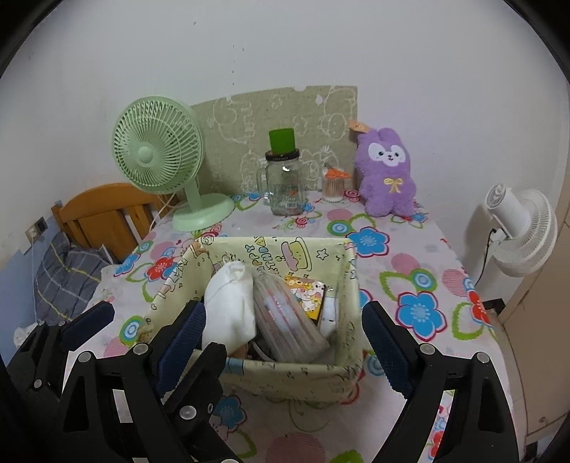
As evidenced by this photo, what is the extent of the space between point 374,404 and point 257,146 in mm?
586

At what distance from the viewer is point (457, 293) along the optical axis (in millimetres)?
255

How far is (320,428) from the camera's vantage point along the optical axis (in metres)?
0.159

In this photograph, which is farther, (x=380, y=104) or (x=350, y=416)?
(x=380, y=104)

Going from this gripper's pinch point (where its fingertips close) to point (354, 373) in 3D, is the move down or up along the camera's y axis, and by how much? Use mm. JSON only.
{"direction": "down", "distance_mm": 51}

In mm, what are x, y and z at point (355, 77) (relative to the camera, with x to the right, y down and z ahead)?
(172, -400, 393)

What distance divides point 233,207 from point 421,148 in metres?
0.533

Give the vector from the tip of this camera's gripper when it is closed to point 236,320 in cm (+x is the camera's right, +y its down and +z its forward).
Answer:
(-4.1, 2.8, 4.6)

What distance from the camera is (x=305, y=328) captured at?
0.618ft

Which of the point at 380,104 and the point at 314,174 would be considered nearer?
the point at 380,104

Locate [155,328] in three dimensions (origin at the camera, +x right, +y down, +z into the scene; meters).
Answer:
(-0.126, 0.083, 0.177)

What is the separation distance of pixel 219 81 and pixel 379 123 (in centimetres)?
42.1

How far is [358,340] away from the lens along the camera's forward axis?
14.1 cm

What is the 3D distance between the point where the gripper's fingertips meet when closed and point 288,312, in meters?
0.074

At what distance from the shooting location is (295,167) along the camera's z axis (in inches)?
16.88

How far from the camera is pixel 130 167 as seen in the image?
0.356 meters

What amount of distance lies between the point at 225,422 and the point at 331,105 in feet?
2.037

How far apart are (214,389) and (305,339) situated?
11.6cm

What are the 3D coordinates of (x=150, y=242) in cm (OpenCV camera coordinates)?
(-33.0, -0.5, 47.3)

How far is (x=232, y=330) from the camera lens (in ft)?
0.560

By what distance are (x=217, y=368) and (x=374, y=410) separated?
0.182 metres

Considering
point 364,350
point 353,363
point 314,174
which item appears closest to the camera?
point 353,363

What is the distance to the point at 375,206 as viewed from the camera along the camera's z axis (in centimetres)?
43.4

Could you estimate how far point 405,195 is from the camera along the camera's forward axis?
16.27 inches

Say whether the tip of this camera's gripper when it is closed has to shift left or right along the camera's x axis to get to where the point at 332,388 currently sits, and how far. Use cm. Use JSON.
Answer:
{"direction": "right", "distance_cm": 3.7}

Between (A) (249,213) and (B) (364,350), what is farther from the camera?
(A) (249,213)

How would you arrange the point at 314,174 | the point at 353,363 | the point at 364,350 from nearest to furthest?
1. the point at 353,363
2. the point at 364,350
3. the point at 314,174
